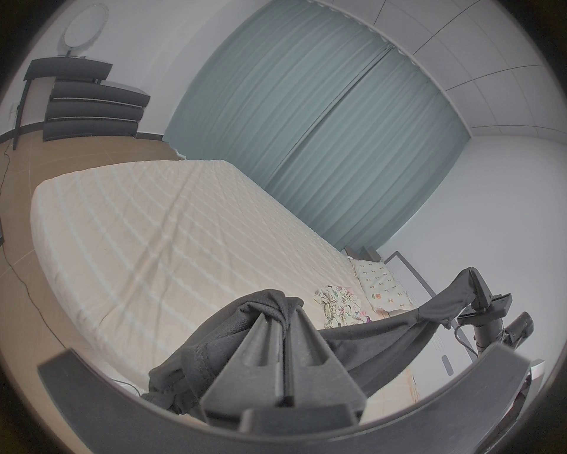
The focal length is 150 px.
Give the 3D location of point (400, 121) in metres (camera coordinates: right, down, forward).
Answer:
(1.349, -1.202, 1.254)

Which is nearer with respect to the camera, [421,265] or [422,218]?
[421,265]

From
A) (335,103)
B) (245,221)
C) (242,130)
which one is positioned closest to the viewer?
(245,221)

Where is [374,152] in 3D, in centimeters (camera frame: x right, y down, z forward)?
(102.1, -83.0, 143.9)

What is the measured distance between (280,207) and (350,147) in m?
1.023

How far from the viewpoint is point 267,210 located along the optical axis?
1144 millimetres

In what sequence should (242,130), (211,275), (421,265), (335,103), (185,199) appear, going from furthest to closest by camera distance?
(242,130) → (335,103) → (421,265) → (185,199) → (211,275)

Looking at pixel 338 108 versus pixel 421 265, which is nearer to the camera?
pixel 421 265

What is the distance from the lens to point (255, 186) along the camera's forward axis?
1360 mm

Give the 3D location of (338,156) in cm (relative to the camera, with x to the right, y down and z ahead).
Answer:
(60.6, -76.3, 152.5)

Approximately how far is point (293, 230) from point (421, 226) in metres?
1.529

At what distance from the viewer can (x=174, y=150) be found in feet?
5.820

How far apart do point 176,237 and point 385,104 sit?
2201 mm

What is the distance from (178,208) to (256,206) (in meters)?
0.574

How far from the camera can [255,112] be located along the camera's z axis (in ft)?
4.843

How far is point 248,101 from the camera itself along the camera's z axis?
1433mm

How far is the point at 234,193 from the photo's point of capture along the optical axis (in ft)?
3.161

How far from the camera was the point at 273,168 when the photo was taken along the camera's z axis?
5.490 feet

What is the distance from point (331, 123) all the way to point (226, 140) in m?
1.218

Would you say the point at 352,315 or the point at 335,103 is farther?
the point at 335,103

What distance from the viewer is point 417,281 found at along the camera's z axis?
1.047 m

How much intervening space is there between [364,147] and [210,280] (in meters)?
1.830

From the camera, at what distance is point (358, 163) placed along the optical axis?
1.514 metres
